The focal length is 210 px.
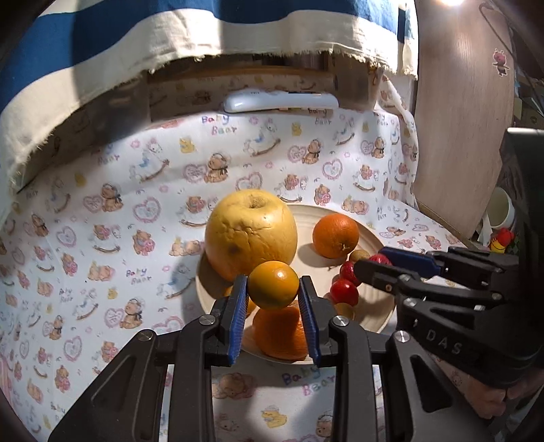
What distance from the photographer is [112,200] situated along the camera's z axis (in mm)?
188

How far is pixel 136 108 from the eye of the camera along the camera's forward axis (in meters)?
0.17

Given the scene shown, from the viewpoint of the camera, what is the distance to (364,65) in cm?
22.3

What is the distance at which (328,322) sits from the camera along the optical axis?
78mm

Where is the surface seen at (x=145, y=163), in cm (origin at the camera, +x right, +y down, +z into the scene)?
(-13.2, -6.7, 18.5)

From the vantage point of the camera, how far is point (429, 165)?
11.82 inches

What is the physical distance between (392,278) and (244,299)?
0.09 meters

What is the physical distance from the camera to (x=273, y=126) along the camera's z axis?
22.5 centimetres

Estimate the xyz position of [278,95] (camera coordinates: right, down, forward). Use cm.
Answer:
(0.8, -15.1, 20.4)

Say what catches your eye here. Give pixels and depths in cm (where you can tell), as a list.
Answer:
- wooden panel (466,119)
- small yellow-orange citrus (273,285): 10.5 cm
- striped towel (102,61)
- cream plate (377,318): 15.0 cm

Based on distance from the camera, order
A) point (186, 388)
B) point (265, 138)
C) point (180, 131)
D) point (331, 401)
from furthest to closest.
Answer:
point (265, 138) → point (180, 131) → point (331, 401) → point (186, 388)

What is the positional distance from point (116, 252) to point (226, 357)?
242 millimetres

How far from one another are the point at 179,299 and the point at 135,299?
56mm

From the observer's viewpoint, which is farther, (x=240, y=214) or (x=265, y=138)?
(x=265, y=138)

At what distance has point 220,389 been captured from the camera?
12.2 cm

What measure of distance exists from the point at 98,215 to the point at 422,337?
0.30 m

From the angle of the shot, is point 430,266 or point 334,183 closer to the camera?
point 430,266

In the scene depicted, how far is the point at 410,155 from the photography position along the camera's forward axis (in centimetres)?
31.9
